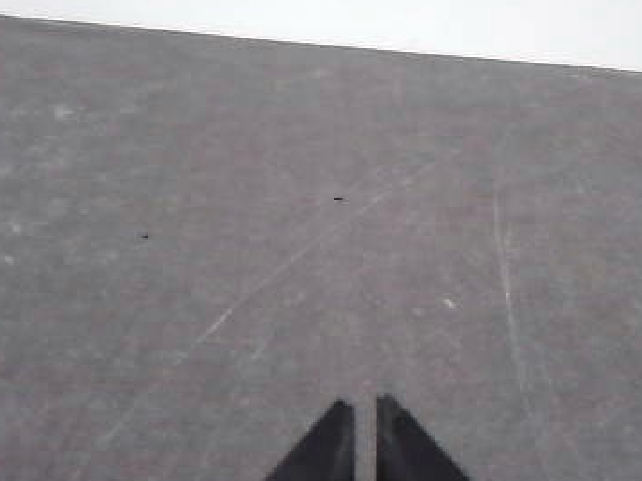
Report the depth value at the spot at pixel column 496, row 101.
634 millimeters.
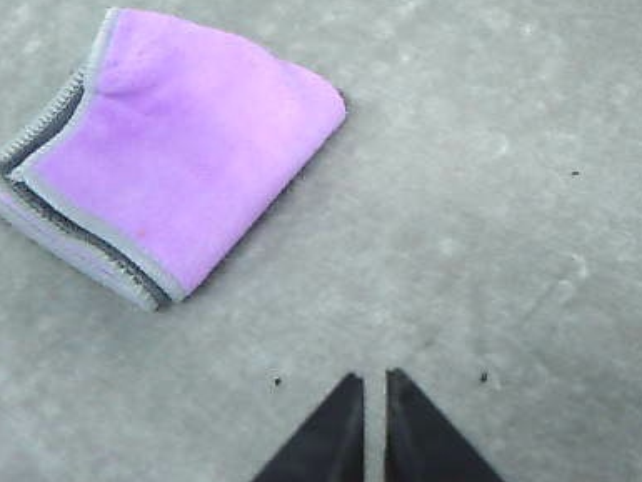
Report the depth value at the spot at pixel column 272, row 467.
94 millimeters.
